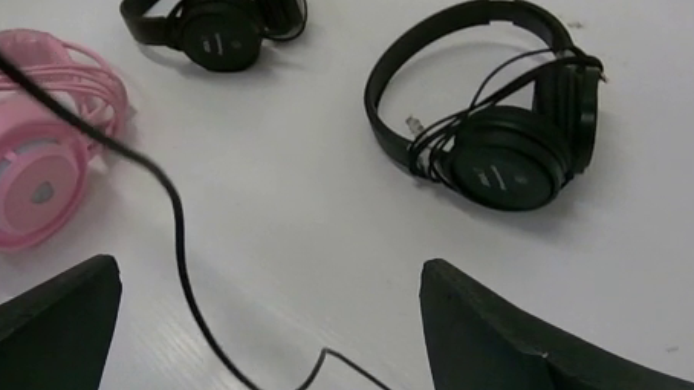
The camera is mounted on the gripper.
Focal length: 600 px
Query: How far apart are the jaw tips and the headphones located at (220, 26)? Round it.
Result: About 34 cm.
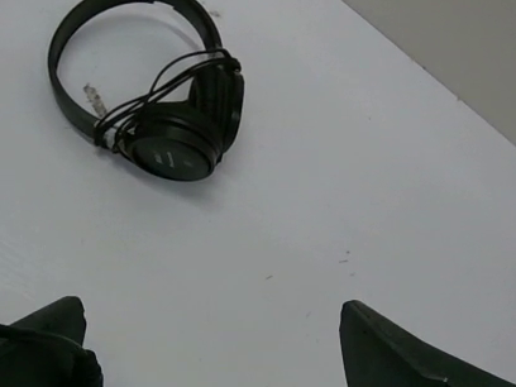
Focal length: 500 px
Query: How far apart are the jaw tips and the headphones located at (180, 139)? Round it.
Result: About 22 cm.
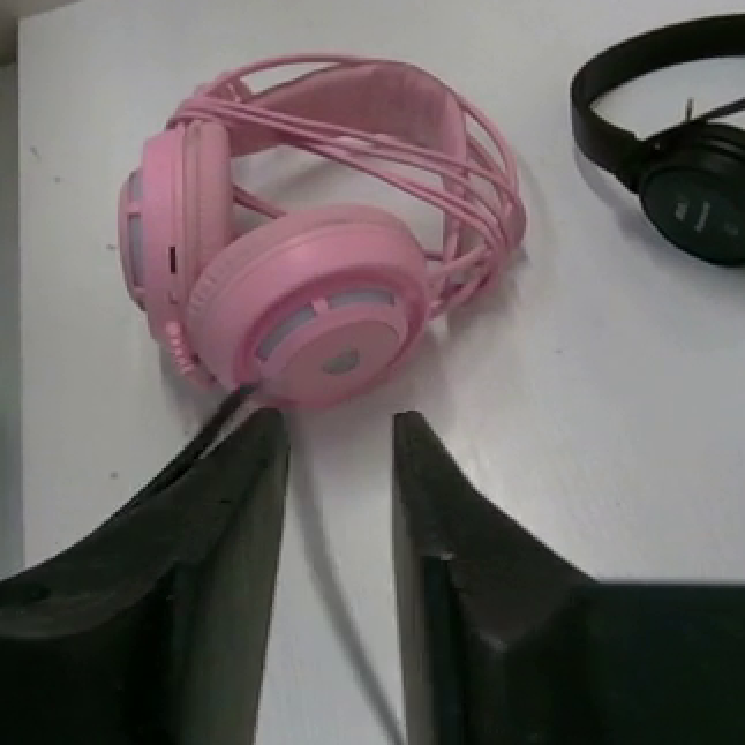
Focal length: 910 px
Query: How far apart are the jaw tips and the headphones located at (300, 307)? Round it.
Result: About 21 cm.
